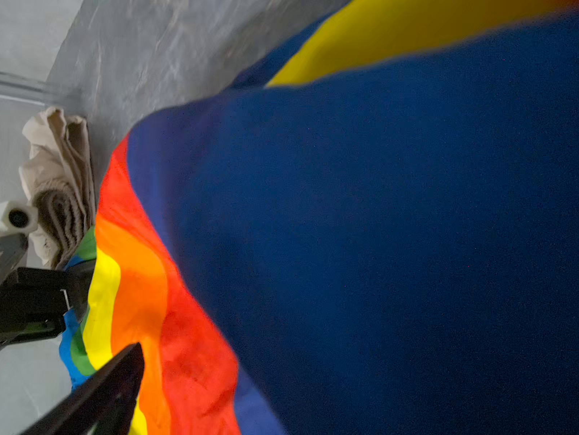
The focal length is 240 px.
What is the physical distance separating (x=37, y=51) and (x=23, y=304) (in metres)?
0.40

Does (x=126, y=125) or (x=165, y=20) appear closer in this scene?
(x=165, y=20)

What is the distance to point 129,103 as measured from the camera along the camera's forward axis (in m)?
0.21

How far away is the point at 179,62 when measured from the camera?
0.16 m

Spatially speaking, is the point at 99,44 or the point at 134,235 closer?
the point at 134,235

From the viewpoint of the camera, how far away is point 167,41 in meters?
0.17

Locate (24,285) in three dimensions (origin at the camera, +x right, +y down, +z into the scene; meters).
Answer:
(-0.271, 0.065, 0.221)

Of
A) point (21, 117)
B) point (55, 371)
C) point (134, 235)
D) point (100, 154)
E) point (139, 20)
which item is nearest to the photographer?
point (134, 235)

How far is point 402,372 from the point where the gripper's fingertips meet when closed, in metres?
0.05

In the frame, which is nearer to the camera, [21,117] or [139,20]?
[139,20]

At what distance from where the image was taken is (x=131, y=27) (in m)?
0.20

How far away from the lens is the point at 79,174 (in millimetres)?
295

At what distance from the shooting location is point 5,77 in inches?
16.08

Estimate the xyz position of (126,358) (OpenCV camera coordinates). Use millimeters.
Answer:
(-56, 45, 78)

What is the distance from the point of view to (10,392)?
0.45 m

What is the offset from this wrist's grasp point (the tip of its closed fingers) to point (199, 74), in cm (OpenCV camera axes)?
(-4.7, -13.6, 5.8)

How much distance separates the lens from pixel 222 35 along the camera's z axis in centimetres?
13.6

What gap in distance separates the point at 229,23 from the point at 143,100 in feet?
0.37

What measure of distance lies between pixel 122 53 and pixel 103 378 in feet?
0.84

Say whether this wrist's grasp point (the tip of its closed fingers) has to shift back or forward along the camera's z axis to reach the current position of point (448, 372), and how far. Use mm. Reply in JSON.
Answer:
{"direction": "back", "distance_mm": 35}

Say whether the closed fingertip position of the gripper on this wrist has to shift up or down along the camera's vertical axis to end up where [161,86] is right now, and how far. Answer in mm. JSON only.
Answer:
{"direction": "up", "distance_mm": 145}

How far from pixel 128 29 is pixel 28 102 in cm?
48.7

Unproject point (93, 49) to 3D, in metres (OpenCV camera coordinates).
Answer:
(-0.220, -0.176, 0.250)

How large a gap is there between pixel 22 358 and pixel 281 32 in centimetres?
75.9

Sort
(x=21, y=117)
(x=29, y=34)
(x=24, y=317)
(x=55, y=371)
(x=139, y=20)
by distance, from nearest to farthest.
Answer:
(x=139, y=20) < (x=24, y=317) < (x=29, y=34) < (x=21, y=117) < (x=55, y=371)

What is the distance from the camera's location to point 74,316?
9.99 inches

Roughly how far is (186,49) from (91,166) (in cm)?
24.1
